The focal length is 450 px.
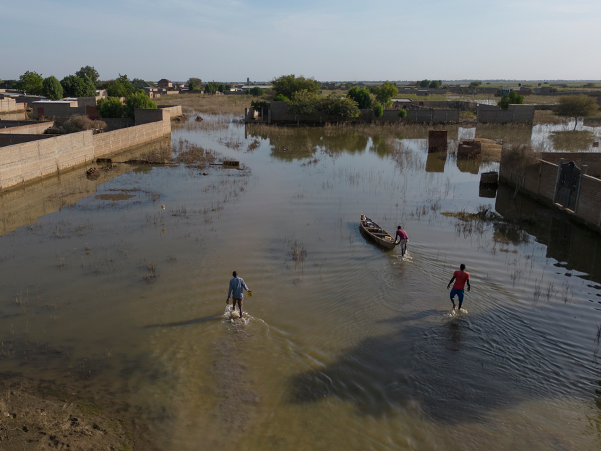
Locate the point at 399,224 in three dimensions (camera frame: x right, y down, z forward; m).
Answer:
(4.09, -0.06, 18.48)

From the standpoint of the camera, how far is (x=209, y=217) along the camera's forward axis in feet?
62.4

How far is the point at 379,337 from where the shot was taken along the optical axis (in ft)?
33.7

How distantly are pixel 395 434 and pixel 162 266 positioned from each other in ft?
29.6

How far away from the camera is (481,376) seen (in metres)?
8.83

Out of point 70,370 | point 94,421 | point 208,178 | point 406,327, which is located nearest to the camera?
point 94,421

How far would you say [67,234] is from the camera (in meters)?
16.6

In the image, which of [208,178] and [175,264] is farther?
[208,178]

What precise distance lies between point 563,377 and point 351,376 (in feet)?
13.9

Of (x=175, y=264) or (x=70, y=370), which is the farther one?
(x=175, y=264)

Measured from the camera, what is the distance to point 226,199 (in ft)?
72.2

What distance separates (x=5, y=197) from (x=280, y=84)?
5637 cm

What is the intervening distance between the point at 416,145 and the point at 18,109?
5021cm

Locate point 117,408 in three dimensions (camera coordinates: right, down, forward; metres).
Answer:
(-3.18, 3.18, 7.89)

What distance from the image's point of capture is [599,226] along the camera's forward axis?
1746 centimetres

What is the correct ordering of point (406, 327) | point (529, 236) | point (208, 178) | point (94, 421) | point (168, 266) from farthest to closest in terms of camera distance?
point (208, 178) > point (529, 236) > point (168, 266) > point (406, 327) > point (94, 421)

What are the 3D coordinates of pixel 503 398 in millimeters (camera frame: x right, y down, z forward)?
(3745, 3194, 8190)

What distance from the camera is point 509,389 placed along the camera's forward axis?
8449 millimetres

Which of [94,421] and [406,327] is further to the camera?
[406,327]

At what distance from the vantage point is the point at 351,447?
7134 mm

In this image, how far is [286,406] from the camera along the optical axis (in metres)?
8.04

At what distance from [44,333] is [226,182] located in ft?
53.4

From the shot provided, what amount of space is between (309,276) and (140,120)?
39.4 meters
